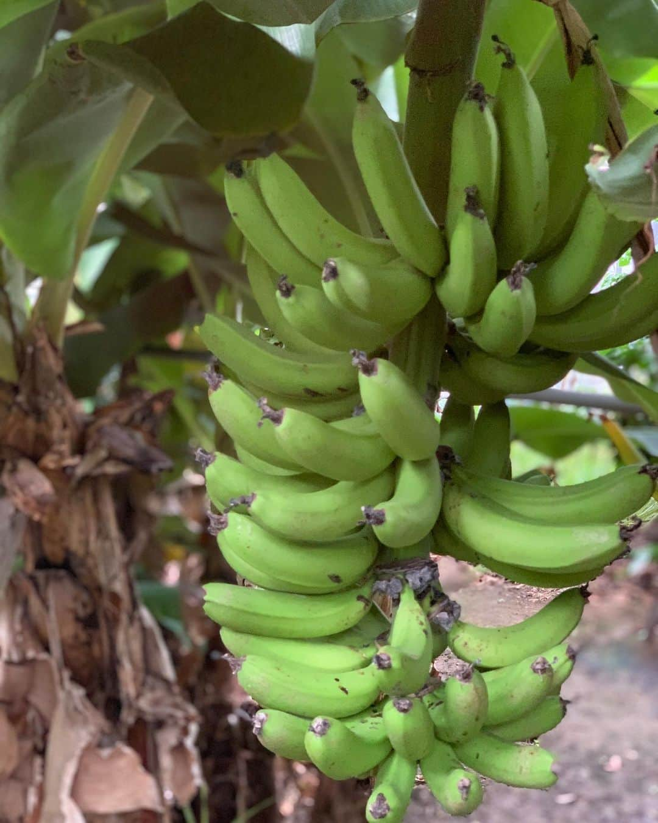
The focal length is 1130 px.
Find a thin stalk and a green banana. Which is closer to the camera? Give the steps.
Thin stalk: pixel (88, 213), depth: about 128.0 cm
Green banana: pixel (520, 166), depth: about 82.5 cm
Compare the depths: 82.5 < 128.0
Closer: green banana
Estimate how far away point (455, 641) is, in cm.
81.3
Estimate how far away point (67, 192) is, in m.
1.20
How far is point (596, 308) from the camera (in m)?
0.84
